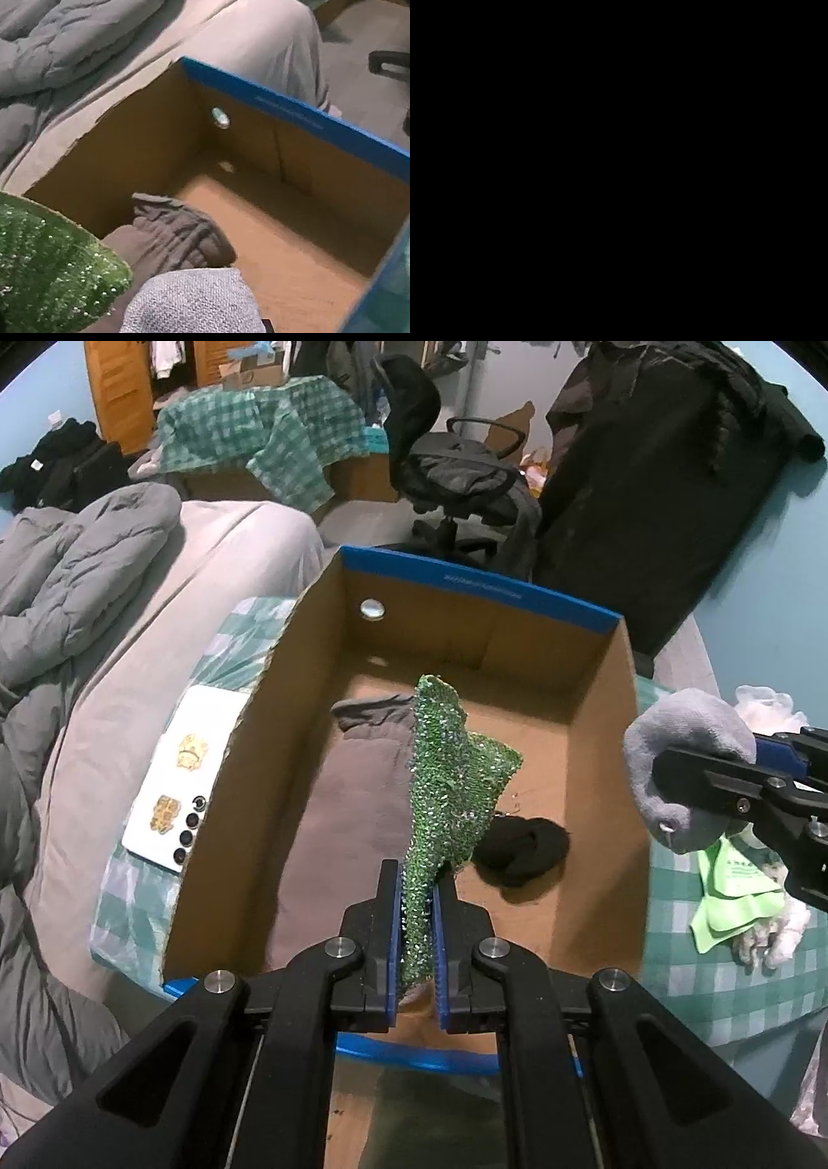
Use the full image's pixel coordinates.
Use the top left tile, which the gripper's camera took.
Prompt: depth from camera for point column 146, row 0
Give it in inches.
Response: ~37.8 inches.

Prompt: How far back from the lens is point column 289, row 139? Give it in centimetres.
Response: ~29.7 centimetres.

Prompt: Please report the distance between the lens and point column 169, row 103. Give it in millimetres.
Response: ~341 millimetres.

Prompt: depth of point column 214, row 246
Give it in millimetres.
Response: ~280 millimetres.

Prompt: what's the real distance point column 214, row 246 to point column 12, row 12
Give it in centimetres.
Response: ~105.9 centimetres.

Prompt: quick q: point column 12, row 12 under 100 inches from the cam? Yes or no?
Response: Yes.

